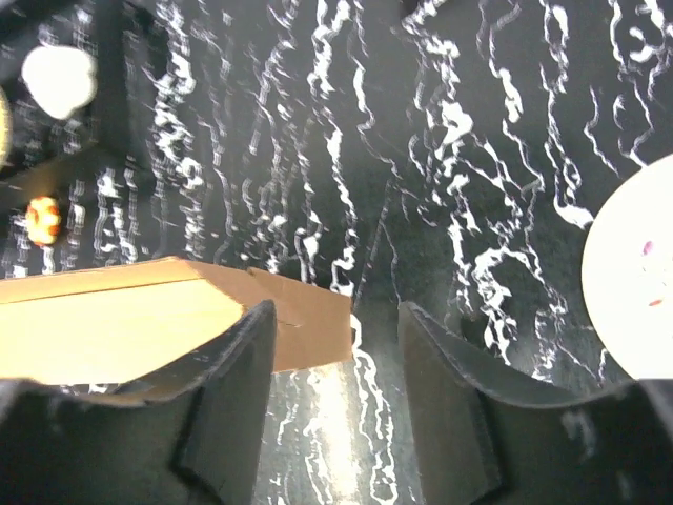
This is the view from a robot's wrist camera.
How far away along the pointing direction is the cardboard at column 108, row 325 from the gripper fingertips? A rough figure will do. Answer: Around 6 centimeters.
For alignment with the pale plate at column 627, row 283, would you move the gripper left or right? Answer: Right.
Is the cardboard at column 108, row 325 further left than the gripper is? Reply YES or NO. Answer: YES.
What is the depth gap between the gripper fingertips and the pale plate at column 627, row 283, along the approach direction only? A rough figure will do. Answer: Around 11 centimeters.
